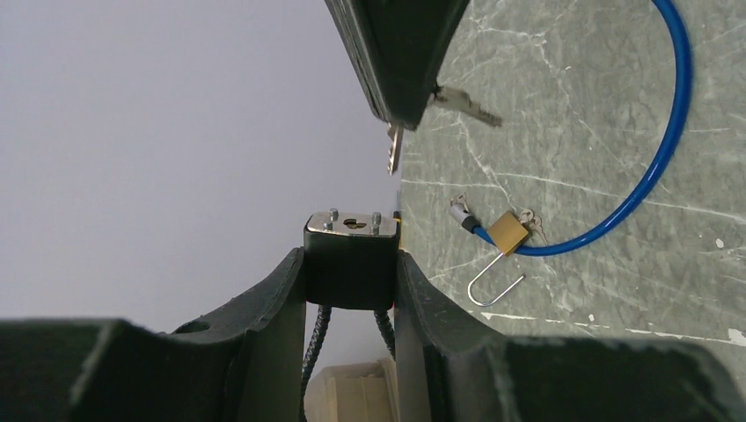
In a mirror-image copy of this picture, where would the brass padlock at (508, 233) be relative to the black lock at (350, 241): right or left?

left

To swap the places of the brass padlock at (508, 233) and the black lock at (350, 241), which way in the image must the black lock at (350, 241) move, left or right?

right

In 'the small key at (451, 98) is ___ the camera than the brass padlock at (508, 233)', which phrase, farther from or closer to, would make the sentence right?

closer to

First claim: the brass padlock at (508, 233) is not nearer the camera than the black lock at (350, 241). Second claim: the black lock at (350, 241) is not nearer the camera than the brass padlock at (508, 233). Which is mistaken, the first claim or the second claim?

the second claim

